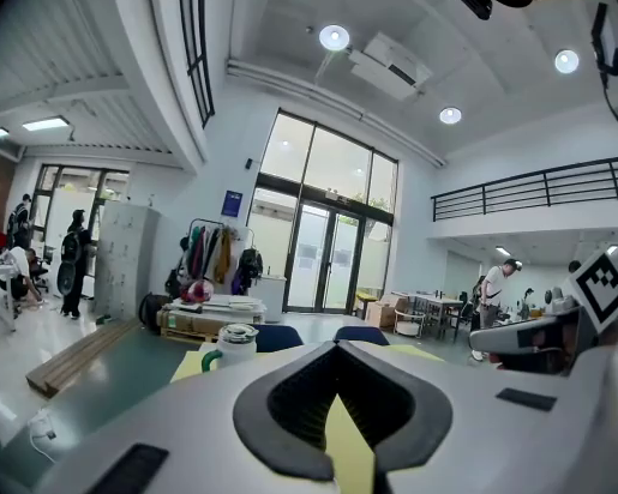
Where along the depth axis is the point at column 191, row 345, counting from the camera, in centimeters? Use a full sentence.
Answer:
The distance between the lens and the point at column 191, row 345 is 168.6 centimeters.
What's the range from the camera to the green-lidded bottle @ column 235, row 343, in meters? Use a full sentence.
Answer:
The green-lidded bottle @ column 235, row 343 is at a depth of 0.360 meters.
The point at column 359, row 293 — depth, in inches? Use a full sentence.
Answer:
The range from the camera to the point at column 359, row 293 is 159.2 inches.
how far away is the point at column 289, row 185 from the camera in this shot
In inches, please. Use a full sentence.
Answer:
The range from the camera to the point at column 289, row 185 is 143.4 inches.
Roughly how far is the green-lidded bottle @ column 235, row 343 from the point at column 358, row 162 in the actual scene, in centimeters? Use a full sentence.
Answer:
Measured in 3D, the distance from the green-lidded bottle @ column 235, row 343 to the point at column 358, row 162 is 473.5 centimeters.
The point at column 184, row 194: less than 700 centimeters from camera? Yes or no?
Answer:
Yes.
